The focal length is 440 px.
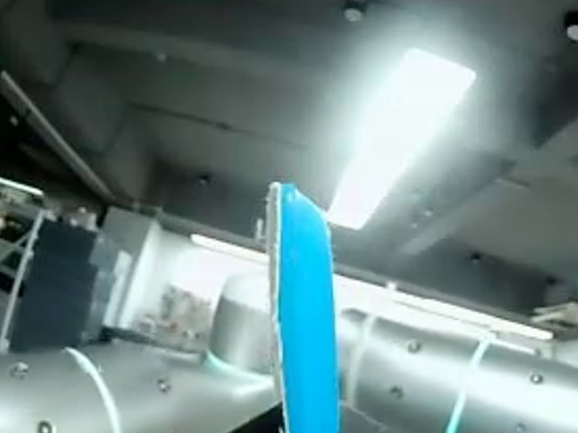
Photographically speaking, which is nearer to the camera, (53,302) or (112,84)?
(53,302)

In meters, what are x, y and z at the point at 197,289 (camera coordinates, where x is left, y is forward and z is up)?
(0.965, 4.566, -0.764)

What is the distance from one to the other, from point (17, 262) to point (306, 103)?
306.7 centimetres

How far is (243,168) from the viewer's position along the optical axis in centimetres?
389.9

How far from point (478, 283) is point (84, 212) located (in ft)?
14.29

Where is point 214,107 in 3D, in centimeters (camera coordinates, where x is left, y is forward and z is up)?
(54.8, 316.5, 80.4)

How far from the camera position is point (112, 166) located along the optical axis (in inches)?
149.10

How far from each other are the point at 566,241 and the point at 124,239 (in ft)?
14.37

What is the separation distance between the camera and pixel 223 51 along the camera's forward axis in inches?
95.36

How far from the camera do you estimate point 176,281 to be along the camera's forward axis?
460.1 cm

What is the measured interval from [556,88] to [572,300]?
297.8 cm

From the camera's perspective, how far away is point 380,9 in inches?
80.87

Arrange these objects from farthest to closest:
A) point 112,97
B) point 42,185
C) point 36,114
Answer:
point 42,185 → point 112,97 → point 36,114

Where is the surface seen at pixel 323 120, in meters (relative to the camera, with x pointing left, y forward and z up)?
(-0.225, 2.888, 0.641)

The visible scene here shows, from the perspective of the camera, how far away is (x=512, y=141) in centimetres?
220.3

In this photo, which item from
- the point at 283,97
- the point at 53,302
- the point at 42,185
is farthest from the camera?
the point at 42,185

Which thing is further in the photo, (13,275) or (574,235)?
(13,275)

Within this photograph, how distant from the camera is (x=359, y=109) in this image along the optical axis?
102.89 inches

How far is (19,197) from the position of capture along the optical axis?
13.376 ft

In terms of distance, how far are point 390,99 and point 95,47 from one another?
7.254 ft

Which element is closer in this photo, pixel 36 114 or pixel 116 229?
pixel 36 114

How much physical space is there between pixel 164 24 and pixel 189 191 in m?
2.36

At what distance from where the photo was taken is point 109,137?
3627 millimetres
